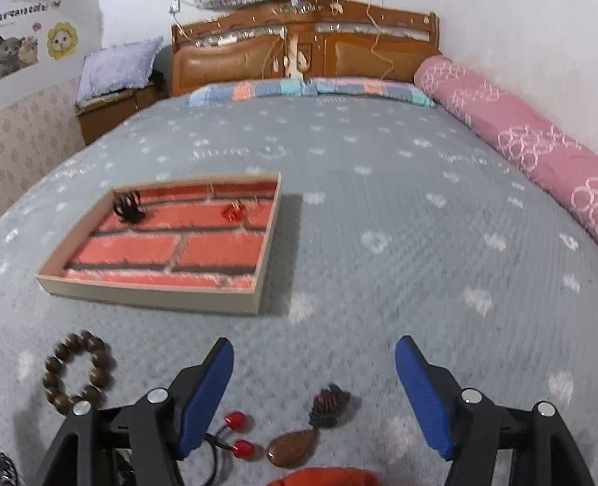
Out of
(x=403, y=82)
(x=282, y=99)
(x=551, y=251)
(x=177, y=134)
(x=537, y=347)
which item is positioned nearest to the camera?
(x=537, y=347)

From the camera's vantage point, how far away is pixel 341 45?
4.736ft

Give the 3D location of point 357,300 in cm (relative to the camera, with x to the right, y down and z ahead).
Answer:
(5.7, 5.6, 27.0)

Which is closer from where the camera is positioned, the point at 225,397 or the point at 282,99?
the point at 225,397

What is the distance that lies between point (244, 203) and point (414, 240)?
25.1cm

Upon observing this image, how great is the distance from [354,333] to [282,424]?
0.337ft

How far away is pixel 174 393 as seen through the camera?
7.5 cm

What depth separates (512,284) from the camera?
268 mm

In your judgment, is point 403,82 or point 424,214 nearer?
point 424,214

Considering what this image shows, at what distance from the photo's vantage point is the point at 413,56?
1.382m

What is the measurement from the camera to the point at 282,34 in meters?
1.456

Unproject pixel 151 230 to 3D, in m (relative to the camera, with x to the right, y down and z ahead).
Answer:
(-0.218, -0.021, 0.379)

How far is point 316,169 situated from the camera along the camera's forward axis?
0.525 meters

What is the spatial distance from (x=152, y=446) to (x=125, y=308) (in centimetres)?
26.5

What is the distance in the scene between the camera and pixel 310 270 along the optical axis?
1.007 ft

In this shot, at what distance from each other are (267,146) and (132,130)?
0.774 m

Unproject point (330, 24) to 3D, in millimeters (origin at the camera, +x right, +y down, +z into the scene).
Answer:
(182, -1438, 1439)

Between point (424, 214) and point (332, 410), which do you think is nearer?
point (332, 410)

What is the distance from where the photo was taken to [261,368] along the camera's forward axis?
0.217 meters

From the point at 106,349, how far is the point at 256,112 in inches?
38.37

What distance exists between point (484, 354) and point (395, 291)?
113 millimetres

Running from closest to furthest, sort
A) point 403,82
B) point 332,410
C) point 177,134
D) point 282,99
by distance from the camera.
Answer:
point 332,410 → point 177,134 → point 282,99 → point 403,82

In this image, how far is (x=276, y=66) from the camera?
1520 millimetres
